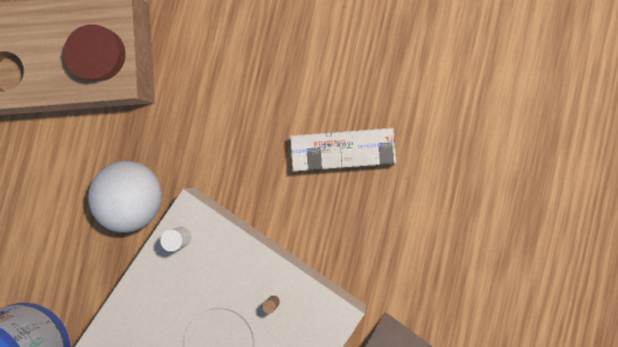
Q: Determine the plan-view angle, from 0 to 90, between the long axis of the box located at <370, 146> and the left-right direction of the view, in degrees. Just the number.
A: 4
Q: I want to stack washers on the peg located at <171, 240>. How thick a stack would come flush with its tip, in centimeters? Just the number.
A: 3.3
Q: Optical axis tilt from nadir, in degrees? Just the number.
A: 4
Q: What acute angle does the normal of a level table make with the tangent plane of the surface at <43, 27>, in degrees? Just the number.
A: 90
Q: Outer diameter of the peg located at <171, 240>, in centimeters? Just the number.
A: 1.4
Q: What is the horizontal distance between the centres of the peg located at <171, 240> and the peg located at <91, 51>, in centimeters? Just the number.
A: 13.6
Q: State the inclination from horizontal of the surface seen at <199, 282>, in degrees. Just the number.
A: 0
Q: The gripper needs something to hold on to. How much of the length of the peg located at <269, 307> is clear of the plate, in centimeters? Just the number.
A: 2.6
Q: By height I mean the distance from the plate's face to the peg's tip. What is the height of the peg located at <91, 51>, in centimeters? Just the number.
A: 1.9
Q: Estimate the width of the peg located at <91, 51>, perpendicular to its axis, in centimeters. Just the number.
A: 3.7
